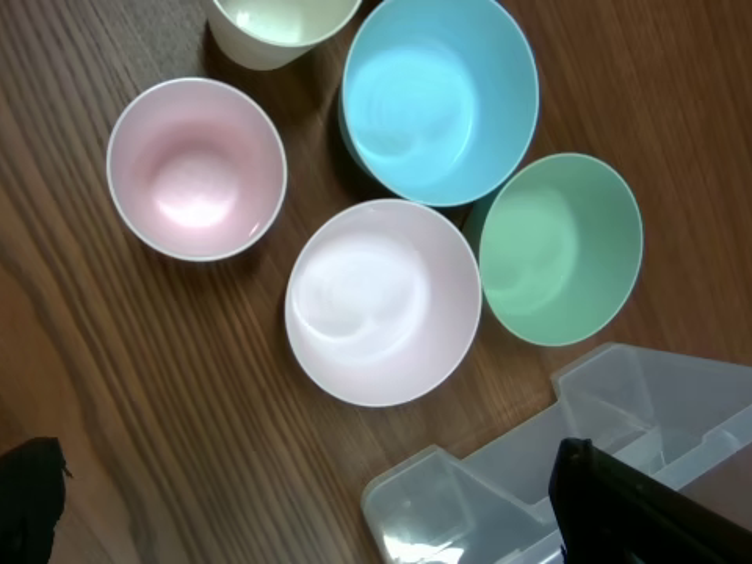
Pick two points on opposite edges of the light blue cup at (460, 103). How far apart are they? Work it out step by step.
Physical span ≈ 11.4 cm
Edge pixels: (342, 103), (538, 103)
Apparent span = 538 − 342 = 196 px
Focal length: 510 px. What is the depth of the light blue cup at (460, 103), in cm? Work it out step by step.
Depth = focal length × physical span / apparent span = 510 × 11.4 / 196 = 29.7 cm
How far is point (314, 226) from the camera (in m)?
0.318
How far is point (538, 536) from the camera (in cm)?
24.5
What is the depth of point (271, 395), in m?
0.327
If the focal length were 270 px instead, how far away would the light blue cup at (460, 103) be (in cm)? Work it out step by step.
Depth = focal length × physical span / apparent span = 270 × 11.4 / 196 = 15.7 cm
